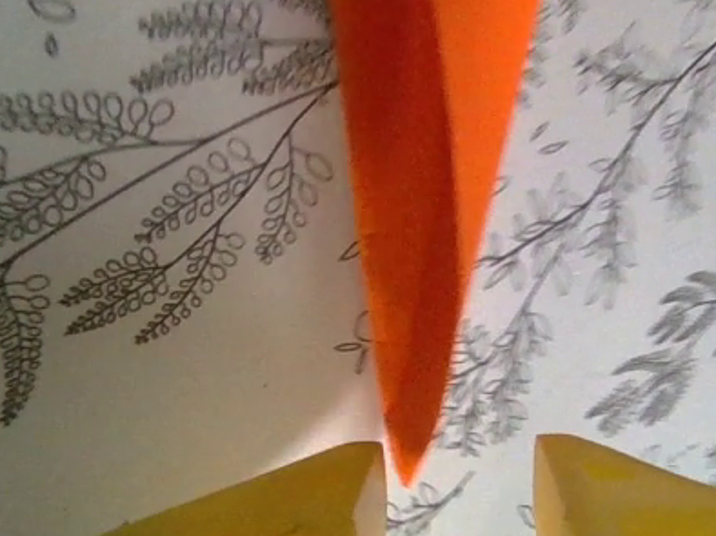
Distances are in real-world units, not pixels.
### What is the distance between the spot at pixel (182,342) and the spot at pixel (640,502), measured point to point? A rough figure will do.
6 centimeters

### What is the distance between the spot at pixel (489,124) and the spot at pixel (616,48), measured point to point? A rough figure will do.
4 centimeters

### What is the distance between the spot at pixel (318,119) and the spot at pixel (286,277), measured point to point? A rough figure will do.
2 centimeters

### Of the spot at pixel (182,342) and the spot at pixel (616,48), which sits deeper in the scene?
the spot at pixel (616,48)

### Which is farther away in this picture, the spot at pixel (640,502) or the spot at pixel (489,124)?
the spot at pixel (489,124)

